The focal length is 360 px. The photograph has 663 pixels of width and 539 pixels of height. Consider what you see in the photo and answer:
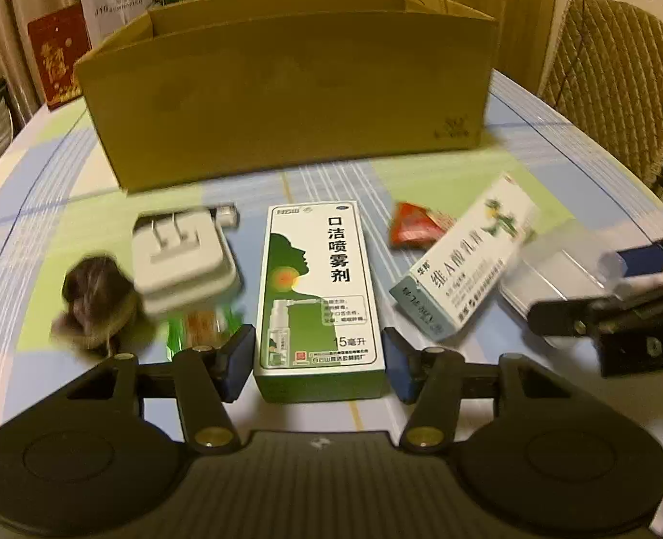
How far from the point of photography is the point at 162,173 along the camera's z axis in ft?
0.91

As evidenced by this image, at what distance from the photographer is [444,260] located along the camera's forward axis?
0.588 feet

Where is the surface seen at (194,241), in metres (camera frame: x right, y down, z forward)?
(-0.080, -0.015, 0.199)

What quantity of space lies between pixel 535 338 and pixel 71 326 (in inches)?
10.42

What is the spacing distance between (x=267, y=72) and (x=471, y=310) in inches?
8.16

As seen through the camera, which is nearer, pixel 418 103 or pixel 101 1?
pixel 418 103

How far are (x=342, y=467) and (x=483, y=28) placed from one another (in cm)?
30.3

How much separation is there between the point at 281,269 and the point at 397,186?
146 mm

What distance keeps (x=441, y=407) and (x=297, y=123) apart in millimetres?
249

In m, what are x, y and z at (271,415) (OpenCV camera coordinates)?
(-0.029, 0.072, 0.165)

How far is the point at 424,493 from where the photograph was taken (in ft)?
0.16

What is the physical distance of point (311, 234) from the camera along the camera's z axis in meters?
0.19

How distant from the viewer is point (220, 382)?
0.322 feet

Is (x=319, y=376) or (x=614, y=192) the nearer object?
(x=319, y=376)

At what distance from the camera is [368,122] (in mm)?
279

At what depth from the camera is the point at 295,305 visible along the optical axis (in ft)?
0.54

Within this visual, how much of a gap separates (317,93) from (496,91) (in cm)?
31.8

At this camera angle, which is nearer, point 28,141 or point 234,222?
point 234,222

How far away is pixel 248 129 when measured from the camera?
26.3cm

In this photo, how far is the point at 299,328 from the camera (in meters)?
0.16

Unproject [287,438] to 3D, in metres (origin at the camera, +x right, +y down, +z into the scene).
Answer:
(-0.008, 0.032, 0.063)

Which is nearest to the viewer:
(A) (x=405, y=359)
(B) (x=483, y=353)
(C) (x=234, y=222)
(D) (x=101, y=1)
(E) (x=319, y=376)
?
(A) (x=405, y=359)

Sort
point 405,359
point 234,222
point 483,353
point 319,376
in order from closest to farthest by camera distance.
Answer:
point 405,359
point 319,376
point 483,353
point 234,222
